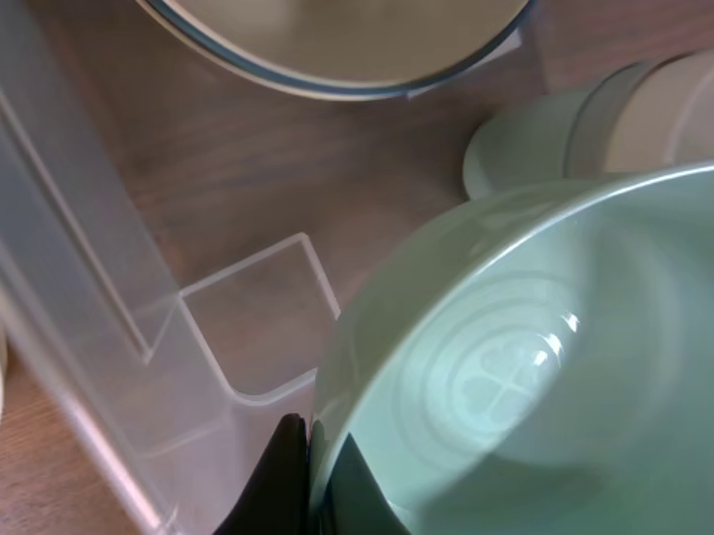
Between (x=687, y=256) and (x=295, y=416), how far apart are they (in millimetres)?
105

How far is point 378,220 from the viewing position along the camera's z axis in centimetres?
25.8

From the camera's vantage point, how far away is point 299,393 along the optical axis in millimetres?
261

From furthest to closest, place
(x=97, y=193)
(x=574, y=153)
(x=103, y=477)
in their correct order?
(x=103, y=477)
(x=97, y=193)
(x=574, y=153)

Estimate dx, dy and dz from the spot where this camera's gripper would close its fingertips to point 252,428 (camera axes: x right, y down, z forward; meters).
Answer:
(-0.048, 0.053, 0.160)

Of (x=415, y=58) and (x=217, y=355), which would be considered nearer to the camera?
(x=415, y=58)

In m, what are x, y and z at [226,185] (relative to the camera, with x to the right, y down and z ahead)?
(-0.063, -0.040, 0.228)

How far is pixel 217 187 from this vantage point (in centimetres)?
22.7

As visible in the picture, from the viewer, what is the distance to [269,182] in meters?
0.235

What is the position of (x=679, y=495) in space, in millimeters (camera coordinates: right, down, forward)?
(86, 61, 135)

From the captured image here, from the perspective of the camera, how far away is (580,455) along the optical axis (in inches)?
5.61

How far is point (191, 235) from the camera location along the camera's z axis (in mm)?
226

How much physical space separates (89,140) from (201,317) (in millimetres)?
96

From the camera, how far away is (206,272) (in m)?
0.232

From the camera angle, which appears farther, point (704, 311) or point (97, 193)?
point (97, 193)

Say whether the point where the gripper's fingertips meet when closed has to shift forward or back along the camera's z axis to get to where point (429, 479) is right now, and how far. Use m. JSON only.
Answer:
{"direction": "forward", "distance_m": 0.039}

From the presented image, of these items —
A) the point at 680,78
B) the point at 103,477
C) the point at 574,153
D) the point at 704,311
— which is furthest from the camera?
the point at 103,477

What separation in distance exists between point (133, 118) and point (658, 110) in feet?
0.656

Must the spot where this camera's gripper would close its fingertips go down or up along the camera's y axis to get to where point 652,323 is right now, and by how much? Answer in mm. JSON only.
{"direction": "up", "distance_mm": 19}

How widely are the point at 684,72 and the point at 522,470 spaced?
0.423 feet

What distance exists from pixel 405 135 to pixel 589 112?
98 mm

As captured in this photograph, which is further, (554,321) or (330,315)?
(330,315)

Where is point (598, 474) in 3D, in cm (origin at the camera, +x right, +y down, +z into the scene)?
(6.8, 5.9, 14.1)

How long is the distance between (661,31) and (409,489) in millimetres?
309

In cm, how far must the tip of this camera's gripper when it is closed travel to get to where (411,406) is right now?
4.0

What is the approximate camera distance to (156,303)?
227 mm

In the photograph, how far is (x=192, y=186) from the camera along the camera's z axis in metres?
0.223
